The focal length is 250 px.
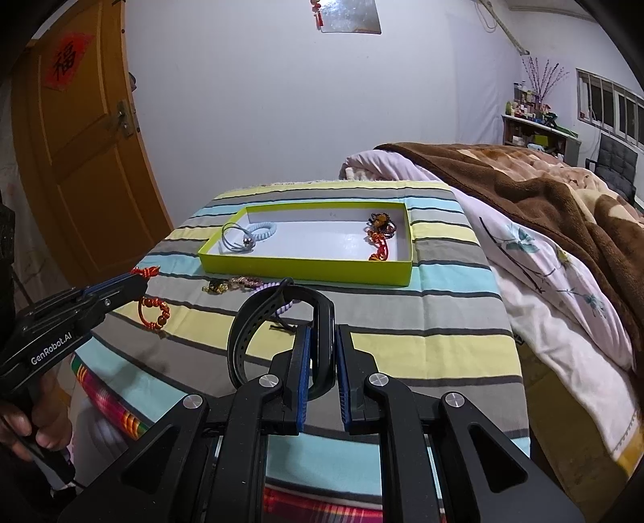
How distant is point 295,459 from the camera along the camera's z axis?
0.138m

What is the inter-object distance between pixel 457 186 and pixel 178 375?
726mm

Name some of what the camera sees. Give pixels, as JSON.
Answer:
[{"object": "black band", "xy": [277, 317]}]

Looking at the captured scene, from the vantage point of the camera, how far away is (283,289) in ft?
0.440

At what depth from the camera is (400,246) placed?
322 mm

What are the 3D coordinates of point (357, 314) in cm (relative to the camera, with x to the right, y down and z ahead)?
(3.7, 4.5, 24.4)

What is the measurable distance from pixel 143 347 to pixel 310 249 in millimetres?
261

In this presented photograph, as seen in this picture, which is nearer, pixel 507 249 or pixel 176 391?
pixel 176 391

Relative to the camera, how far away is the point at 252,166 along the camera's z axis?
4.360ft

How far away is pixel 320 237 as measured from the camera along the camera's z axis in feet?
1.201

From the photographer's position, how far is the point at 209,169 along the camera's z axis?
4.142 ft

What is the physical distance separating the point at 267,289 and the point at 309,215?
0.293 m

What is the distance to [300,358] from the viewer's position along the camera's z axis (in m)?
0.089

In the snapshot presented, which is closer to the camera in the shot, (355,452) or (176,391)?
(355,452)

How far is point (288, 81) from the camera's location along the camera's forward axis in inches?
42.39

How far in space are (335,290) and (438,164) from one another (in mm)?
598

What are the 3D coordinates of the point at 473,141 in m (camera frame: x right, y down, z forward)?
(1.299, -1.090, 1.588)
